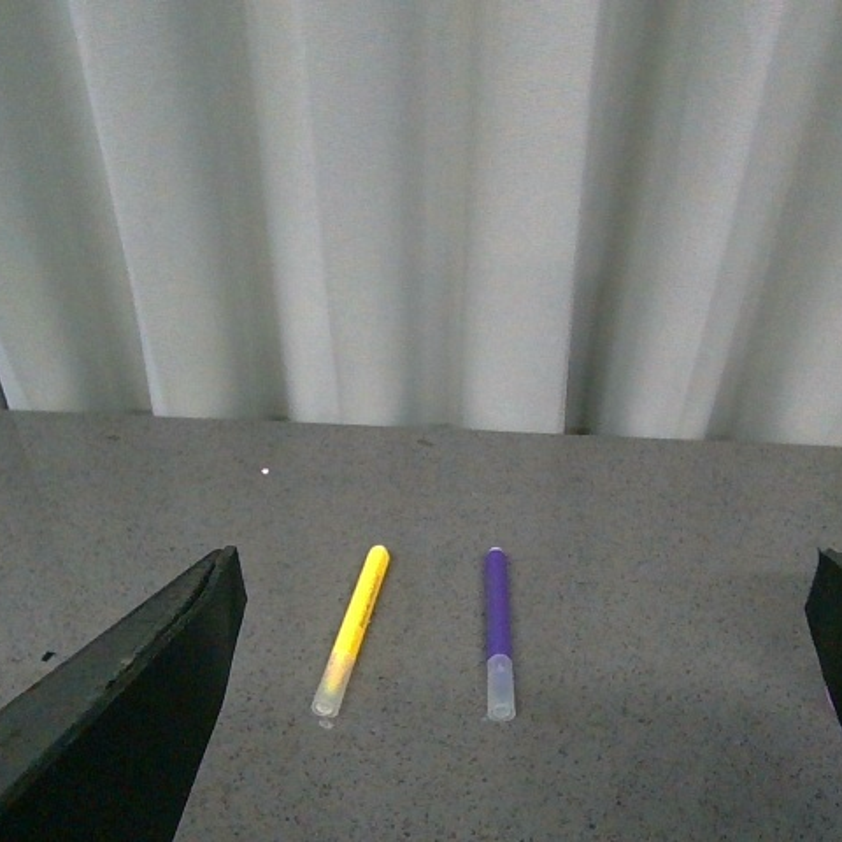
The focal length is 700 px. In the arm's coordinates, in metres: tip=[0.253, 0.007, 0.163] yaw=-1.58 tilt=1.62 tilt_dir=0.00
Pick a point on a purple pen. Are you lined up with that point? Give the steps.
Purple pen: at (495, 628)
Where the gripper would land, going straight down: below the image
Offset right in the image ≈ 0.023 m
Offset up in the image ≈ 0.255 m
Image right, in the arm's axes = (cos(yaw), sin(yaw)) = (cos(-1.58), sin(-1.58)) = (-0.009, -1.000)
Image up, in the arm's axes = (-sin(yaw), cos(yaw)) = (1.000, -0.009)
Move = offset right · image right + offset up · image up = 0.023 · (-0.009, -1.000) + 0.255 · (1.000, -0.009) = (0.255, -0.025) m
Goal = tip + move = (0.253, 0.007) + (0.255, -0.025) = (0.508, -0.018) m
Length of the move = √(0.255² + (-0.025)²) = 0.256 m
Lined up (within 0.02 m)? 0.256 ≥ 0.02, so no
